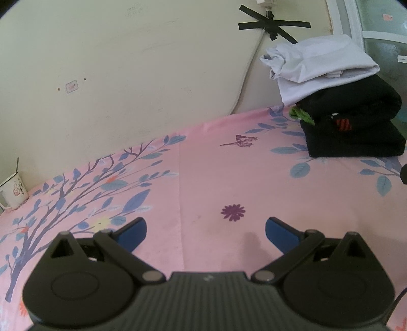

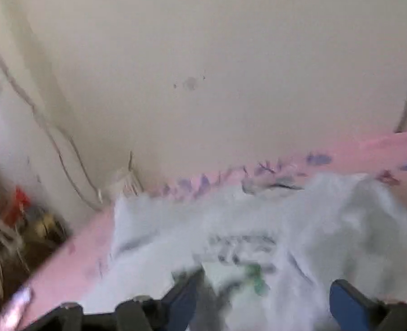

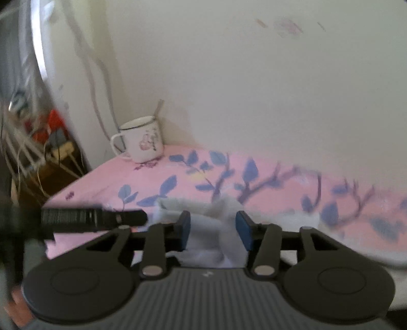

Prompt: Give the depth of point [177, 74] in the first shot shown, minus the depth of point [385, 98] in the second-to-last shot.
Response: -0.061 m

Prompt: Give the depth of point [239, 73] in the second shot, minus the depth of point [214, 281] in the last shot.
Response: 0.512 m

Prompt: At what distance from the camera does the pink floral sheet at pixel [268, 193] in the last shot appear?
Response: 0.247 m

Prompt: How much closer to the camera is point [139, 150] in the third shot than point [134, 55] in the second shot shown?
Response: 0.283 m

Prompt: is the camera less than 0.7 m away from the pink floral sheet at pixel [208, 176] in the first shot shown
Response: yes

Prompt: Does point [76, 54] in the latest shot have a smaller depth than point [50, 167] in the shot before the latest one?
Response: yes

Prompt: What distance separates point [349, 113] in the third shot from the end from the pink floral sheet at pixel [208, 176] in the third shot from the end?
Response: 0.235 m

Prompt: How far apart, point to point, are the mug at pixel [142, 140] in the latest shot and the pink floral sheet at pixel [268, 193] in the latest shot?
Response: 0.277 m

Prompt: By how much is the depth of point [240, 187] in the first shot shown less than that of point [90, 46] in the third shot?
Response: 0.224 m

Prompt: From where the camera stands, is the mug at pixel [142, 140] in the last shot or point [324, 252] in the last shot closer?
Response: point [324, 252] in the last shot

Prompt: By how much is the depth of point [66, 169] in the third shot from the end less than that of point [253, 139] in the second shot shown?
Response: 0.200 m

